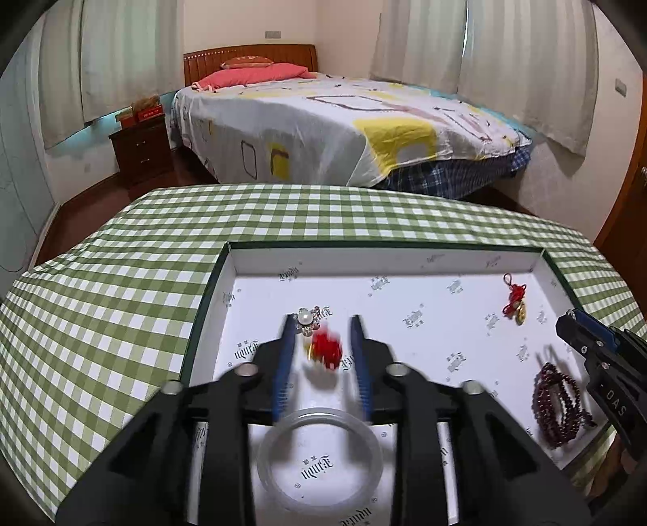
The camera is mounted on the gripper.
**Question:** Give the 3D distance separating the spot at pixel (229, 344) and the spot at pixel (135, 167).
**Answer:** Around 197.8 cm.

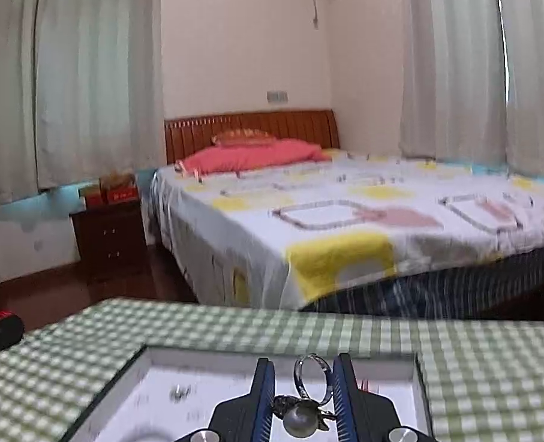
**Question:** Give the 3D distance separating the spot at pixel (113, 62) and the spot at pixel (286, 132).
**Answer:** Around 141.1 cm.

